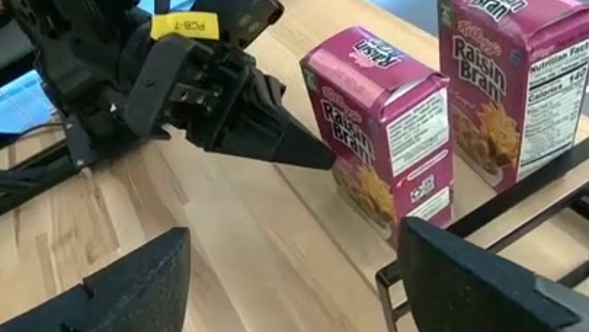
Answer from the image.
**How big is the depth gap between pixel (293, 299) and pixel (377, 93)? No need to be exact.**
I'd say 24 cm.

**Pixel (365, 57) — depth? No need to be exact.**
25 cm or so.

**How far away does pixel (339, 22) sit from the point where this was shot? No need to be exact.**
The camera is 51 cm from pixel (339, 22).

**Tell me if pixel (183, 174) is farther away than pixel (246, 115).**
Yes.

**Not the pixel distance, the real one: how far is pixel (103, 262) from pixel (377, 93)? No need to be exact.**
I'd say 45 cm.

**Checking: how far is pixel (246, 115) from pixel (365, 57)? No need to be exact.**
They're about 9 cm apart.

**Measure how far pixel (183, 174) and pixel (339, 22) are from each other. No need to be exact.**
Straight line: 28 cm.

